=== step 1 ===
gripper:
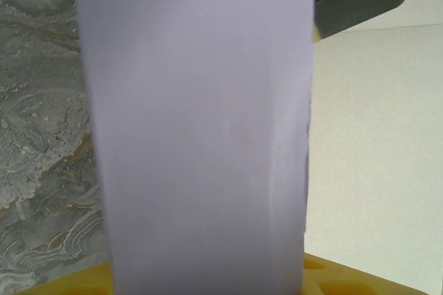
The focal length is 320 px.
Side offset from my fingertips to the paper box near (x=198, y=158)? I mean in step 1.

Left 3 millimeters

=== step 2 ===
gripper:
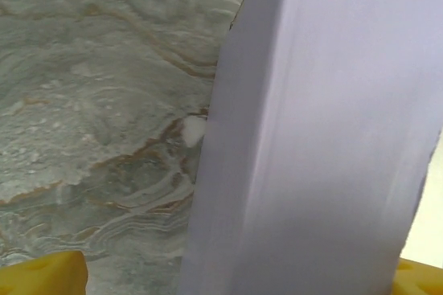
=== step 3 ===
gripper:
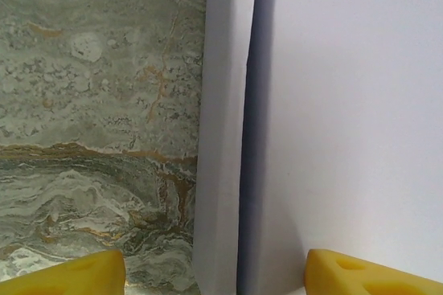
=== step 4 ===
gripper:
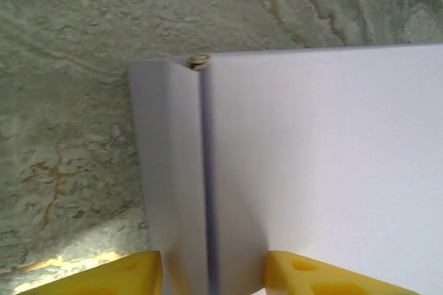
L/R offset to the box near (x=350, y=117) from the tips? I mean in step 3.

Right 44 millimeters

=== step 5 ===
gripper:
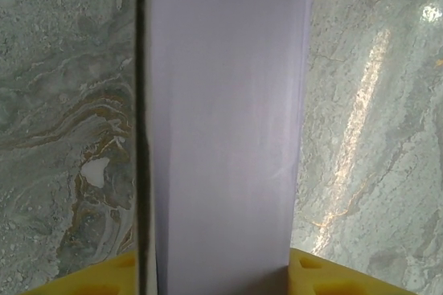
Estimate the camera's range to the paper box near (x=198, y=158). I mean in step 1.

55 millimeters

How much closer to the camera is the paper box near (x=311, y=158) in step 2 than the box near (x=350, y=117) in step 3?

42 millimeters

